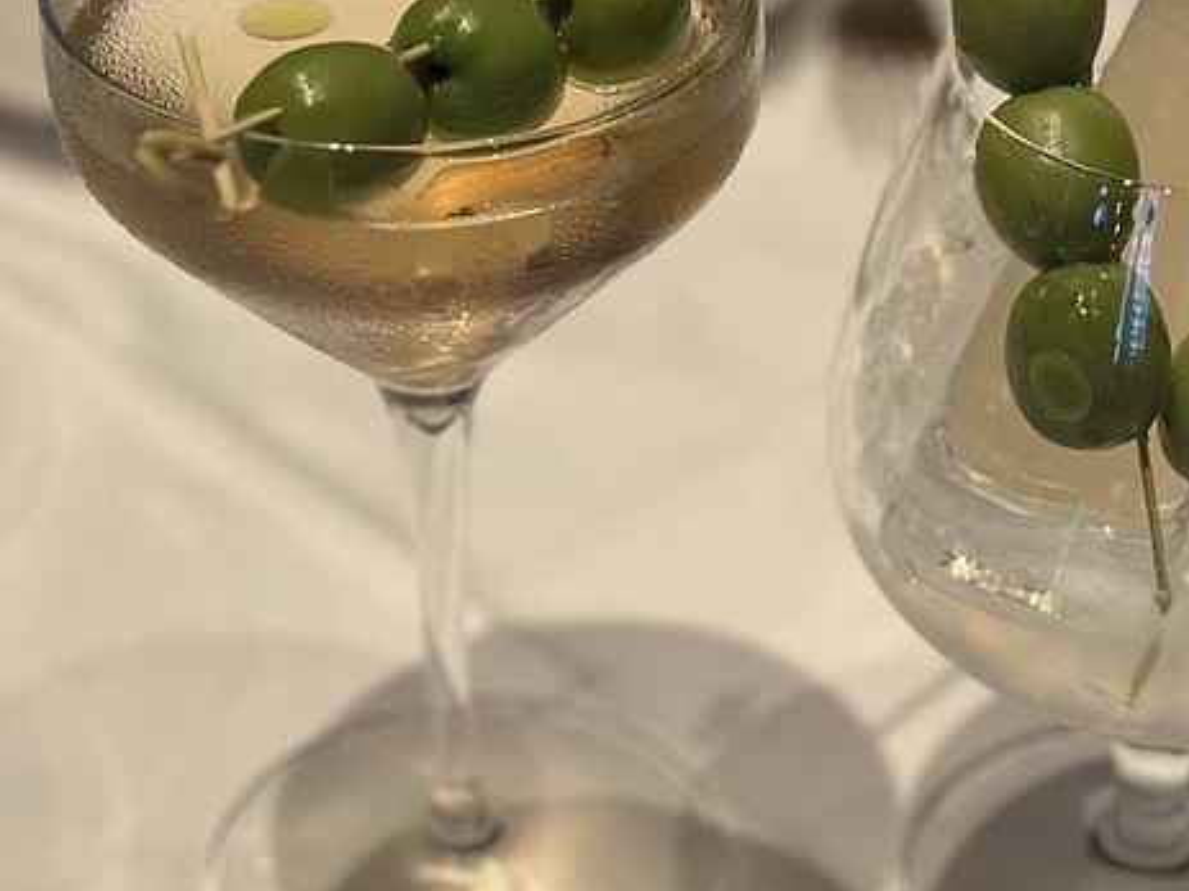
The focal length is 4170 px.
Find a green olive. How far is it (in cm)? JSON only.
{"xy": [1028, 1], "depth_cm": 56.7}
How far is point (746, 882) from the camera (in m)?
0.651
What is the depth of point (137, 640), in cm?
69.2
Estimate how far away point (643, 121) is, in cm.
57.3
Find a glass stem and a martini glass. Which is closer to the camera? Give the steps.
Glass stem: pixel (442, 609), depth ≈ 64.5 cm
Martini glass: pixel (417, 296), depth ≈ 57.7 cm
Comparison: 57.7 < 64.5
Closer: martini glass
